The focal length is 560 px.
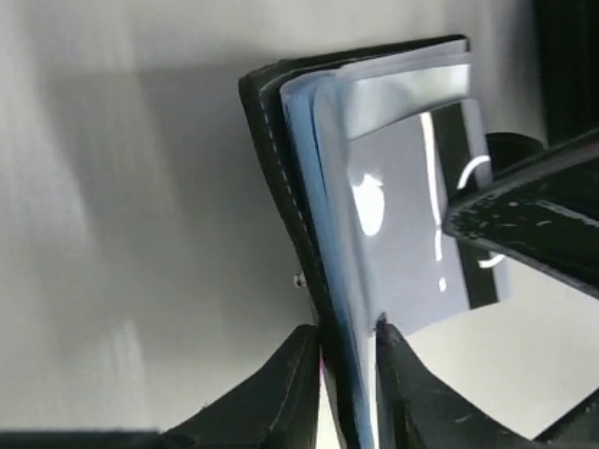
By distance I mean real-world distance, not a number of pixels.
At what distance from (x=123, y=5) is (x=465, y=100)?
11.9 centimetres

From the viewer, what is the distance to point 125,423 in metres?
0.16

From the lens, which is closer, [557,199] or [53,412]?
[53,412]

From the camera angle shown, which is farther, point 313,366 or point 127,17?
point 127,17

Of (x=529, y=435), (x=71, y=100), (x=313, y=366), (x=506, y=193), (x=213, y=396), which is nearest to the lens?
(x=313, y=366)

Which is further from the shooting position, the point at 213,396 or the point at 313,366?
the point at 213,396

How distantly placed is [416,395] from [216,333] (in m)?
0.09

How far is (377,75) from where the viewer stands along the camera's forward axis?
18.7cm

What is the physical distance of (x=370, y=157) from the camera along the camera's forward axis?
0.630ft

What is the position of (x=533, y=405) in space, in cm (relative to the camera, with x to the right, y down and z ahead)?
(14.4, 11.1, 32.8)

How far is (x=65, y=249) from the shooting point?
0.14 m

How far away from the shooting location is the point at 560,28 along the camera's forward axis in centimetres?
22.5

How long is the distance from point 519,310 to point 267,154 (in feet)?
0.70

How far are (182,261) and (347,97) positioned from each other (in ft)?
0.24

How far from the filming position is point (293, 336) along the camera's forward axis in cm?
13.2

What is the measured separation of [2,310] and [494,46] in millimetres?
209

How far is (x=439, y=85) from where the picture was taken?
0.20 metres

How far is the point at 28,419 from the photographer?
5.58 inches

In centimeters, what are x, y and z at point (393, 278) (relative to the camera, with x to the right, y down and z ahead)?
(3.6, 2.1, 21.1)

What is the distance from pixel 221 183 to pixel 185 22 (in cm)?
4.4

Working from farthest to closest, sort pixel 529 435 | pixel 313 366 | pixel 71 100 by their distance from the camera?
pixel 529 435 > pixel 71 100 > pixel 313 366

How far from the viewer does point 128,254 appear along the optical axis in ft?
0.50

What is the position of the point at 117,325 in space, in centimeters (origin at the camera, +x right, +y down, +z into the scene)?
(-4.9, 2.7, 15.3)
